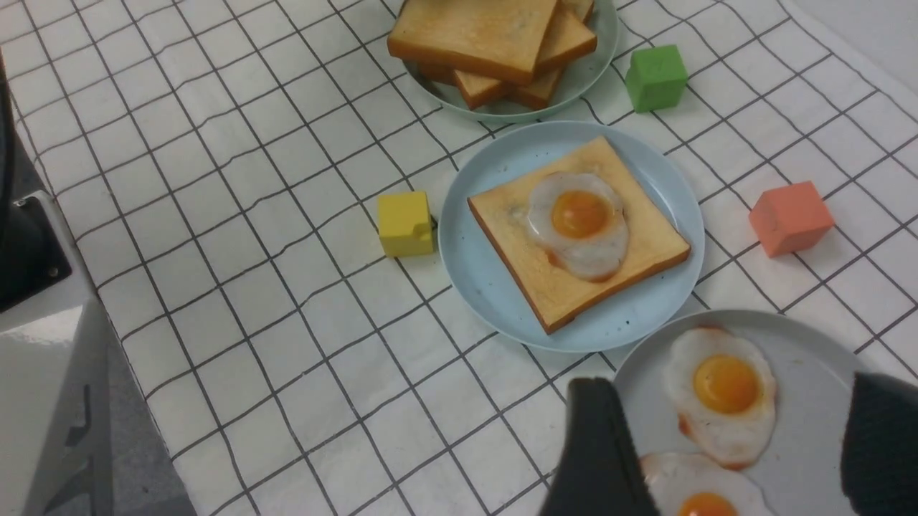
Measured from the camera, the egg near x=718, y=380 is 0.418 meters away.
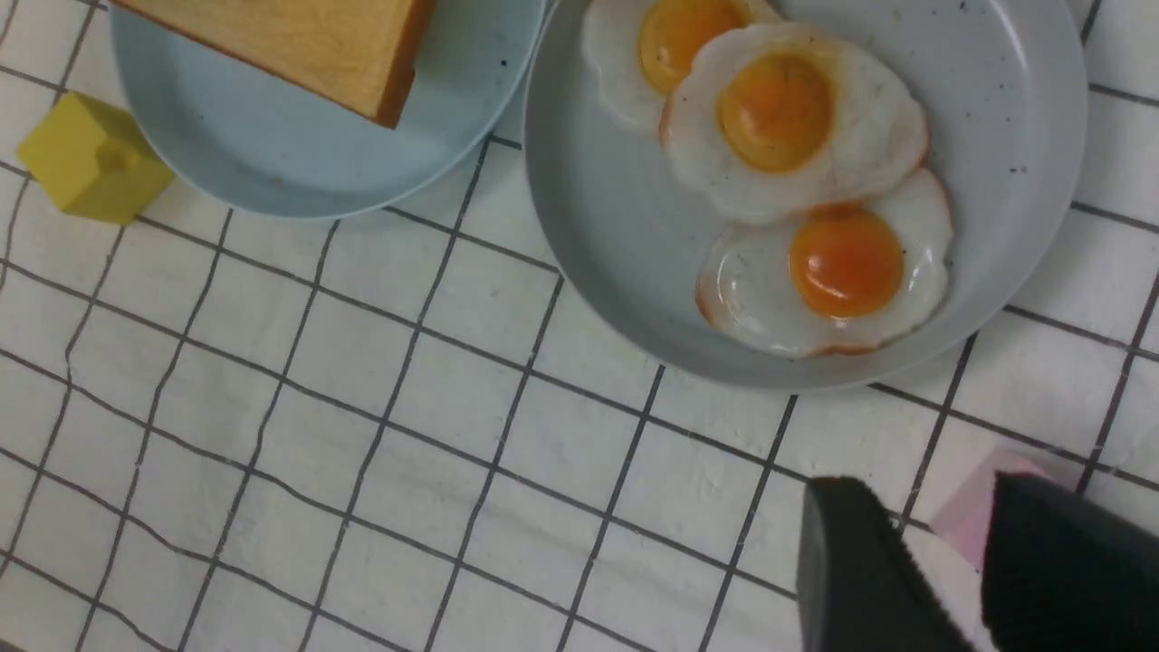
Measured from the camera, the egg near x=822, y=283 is 0.284 meters away.
